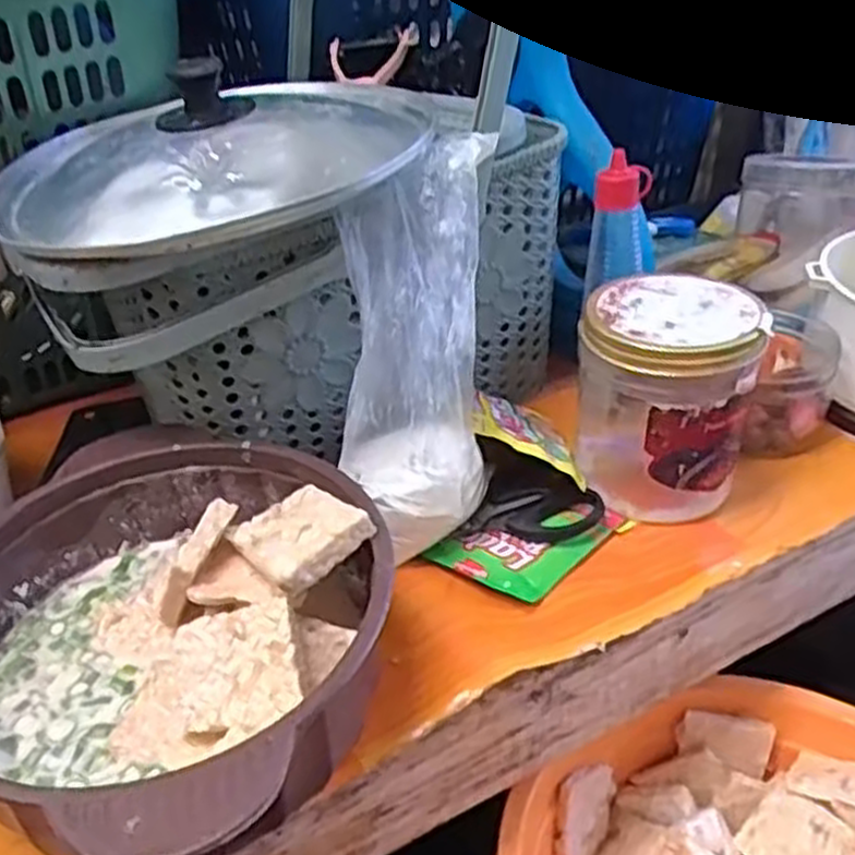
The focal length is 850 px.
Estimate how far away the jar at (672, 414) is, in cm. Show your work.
Edge pixels: (672, 273), (672, 524)
Real span ≈ 13.6 cm
Apparent span = 524 − 273 = 251 px
Depth = focal length × real span / apparent span = 850 × 13.6 / 251 = 46.1 cm
